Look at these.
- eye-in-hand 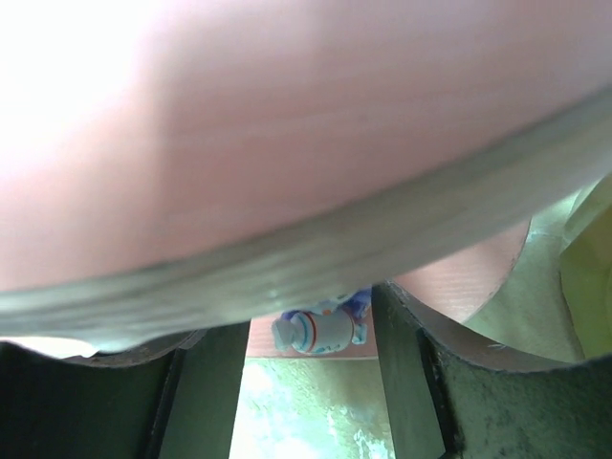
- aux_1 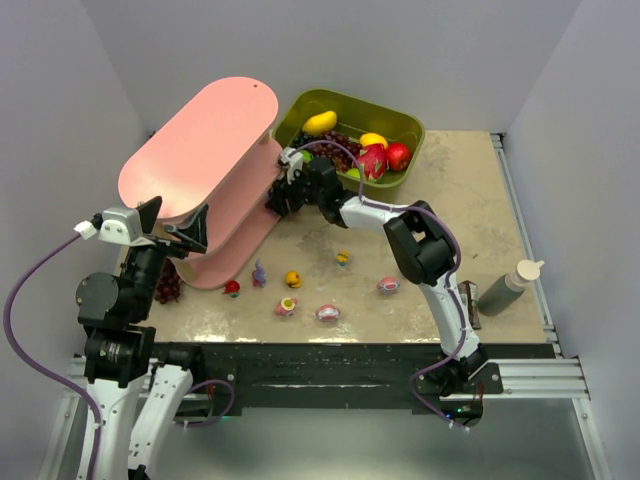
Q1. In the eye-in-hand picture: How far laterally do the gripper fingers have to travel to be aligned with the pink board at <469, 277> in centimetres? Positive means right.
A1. 7.3

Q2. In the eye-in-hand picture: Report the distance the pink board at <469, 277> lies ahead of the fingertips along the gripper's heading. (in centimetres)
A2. 1.4

